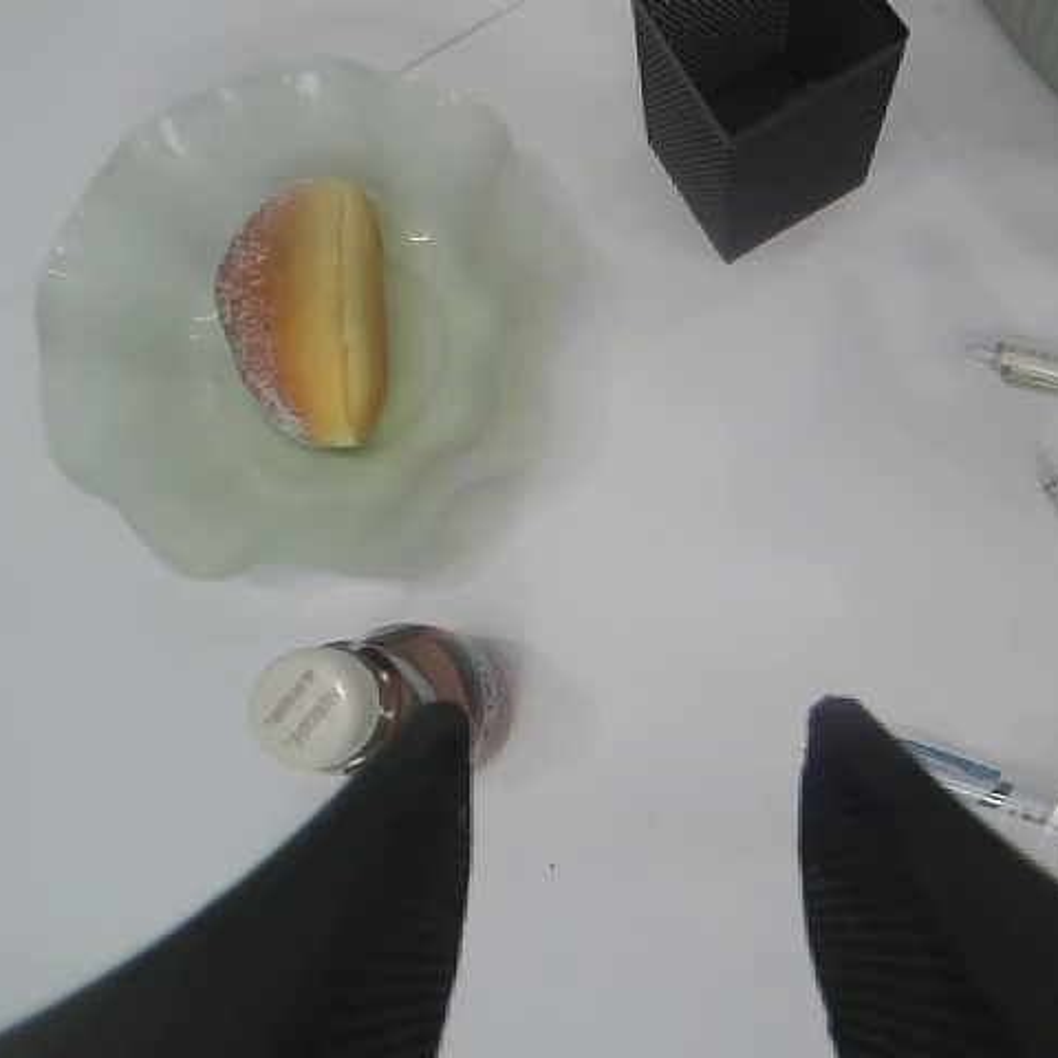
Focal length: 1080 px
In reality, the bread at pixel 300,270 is 0.06 m wide.
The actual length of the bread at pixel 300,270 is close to 0.11 m.
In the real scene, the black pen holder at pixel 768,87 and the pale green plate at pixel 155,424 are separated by 0.30 m, point to point.
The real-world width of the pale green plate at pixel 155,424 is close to 0.21 m.
